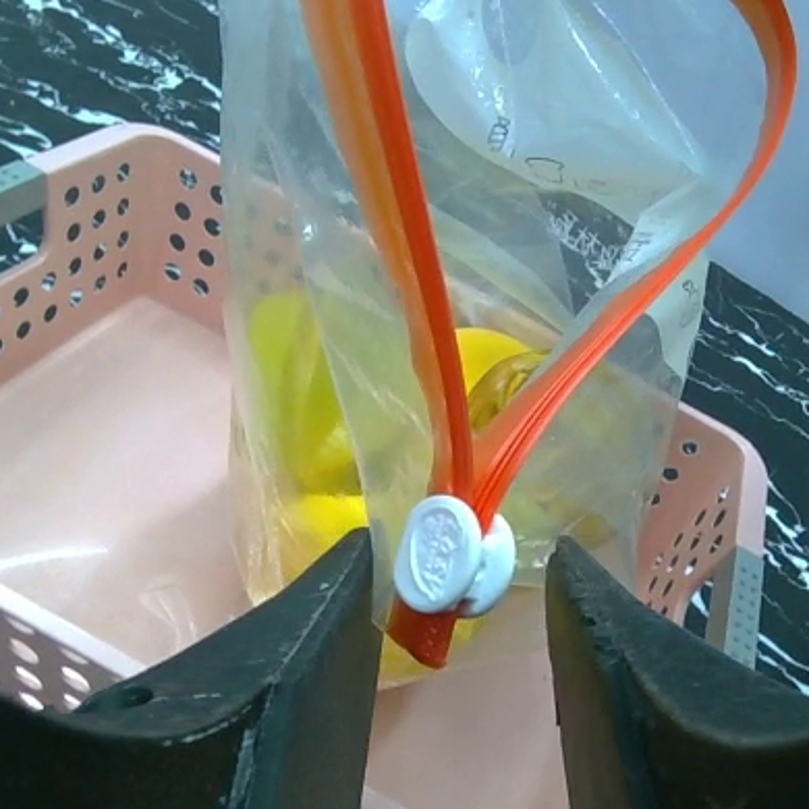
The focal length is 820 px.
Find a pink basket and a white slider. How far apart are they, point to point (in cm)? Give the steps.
Pink basket: pixel (25, 515), depth ≈ 28.2 cm
White slider: pixel (451, 563), depth ≈ 11.5 cm
Offset in the image plane ≈ 15.3 cm
Depth offset = 28.2 − 11.5 = 16.7 cm
Straight-line distance = √(offset in the image plane² + depth offset²) = √(15.3² + 16.7²) = 22.6 cm
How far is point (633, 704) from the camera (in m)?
0.08
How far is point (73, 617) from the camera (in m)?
0.26
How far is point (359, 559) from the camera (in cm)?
13.2
